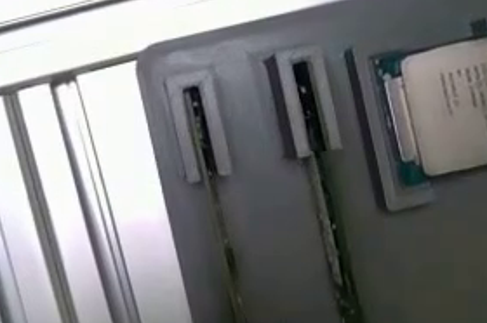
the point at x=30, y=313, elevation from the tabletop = 0.0 cm
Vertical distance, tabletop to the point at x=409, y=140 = 2.0 cm
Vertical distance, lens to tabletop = 24.8 cm
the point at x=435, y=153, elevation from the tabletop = 2.1 cm
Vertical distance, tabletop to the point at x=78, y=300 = 0.0 cm
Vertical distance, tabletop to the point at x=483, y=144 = 2.1 cm
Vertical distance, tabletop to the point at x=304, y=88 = 2.5 cm
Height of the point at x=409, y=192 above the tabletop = 1.7 cm
